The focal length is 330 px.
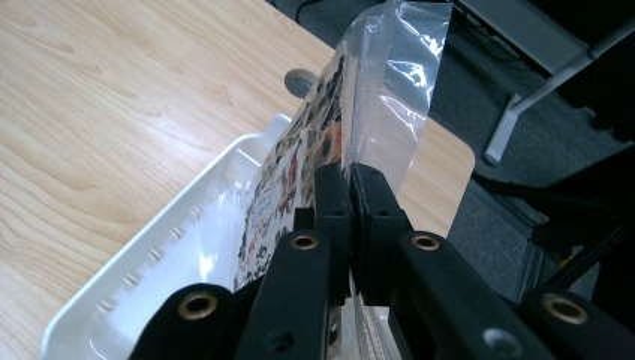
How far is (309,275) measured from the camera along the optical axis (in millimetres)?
62

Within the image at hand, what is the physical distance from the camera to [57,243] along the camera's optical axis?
270 mm

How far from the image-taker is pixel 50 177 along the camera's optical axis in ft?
0.947

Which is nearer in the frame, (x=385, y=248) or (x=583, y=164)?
(x=385, y=248)

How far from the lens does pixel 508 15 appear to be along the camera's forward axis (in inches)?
50.25

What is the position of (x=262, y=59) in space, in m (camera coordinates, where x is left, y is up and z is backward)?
(0.069, 0.154, -0.415)

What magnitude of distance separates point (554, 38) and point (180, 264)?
1519 mm

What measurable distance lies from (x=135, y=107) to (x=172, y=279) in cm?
18.4

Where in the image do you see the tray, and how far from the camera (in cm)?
(186, 240), 29.6 cm

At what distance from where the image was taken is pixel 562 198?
1068mm

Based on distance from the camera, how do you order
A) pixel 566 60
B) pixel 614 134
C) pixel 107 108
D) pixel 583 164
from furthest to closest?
pixel 614 134 > pixel 583 164 > pixel 566 60 > pixel 107 108

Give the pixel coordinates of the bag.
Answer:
(390,68)

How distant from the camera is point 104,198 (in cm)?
29.5

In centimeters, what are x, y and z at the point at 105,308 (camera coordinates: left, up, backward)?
(16.5, -10.0, -25.2)

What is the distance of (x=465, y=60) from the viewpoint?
5.064ft

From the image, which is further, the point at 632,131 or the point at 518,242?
the point at 632,131

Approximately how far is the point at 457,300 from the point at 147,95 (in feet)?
1.232

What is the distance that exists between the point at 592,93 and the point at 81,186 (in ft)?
6.605

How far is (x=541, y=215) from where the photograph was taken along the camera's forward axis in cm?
126.8
